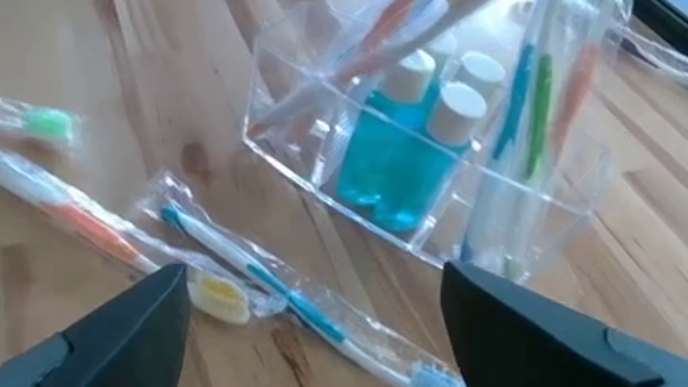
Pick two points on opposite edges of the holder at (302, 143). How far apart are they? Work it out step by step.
Physical size ≈ 23.3 cm
Opposite edges: (254, 72), (574, 232)
Size in the image = √((574 − 254)² + (232 − 72)²) = 358 px
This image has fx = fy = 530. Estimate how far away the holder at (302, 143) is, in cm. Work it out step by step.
Distance = focal length × physical size / size in the image = 530 × 23.3 / 358 = 34.5 cm
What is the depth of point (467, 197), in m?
0.258
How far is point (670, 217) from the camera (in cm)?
35.0
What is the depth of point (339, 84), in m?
0.273
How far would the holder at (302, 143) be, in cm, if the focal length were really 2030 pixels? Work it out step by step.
Distance = focal length × physical size / size in the image = 2030 × 23.3 / 358 = 132.1 cm
